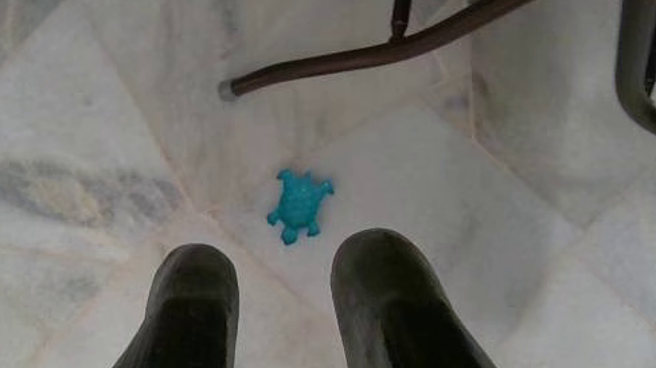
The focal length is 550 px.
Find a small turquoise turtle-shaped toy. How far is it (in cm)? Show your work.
Location: (299, 203)
Edges: (290, 244), (308, 172)
Size in pixels = √((308 - 290)² + (244 - 172)²) = 74 px
True size ≈ 8.7 cm
Distance from the camera = focal length × true size / size in pixels = 550 × 8.7 / 74 = 64.7 cm
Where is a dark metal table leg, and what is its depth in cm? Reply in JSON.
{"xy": [421, 34], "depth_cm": 54.9}
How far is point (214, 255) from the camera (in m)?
0.106
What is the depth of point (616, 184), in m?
0.615
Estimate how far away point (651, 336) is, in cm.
59.9
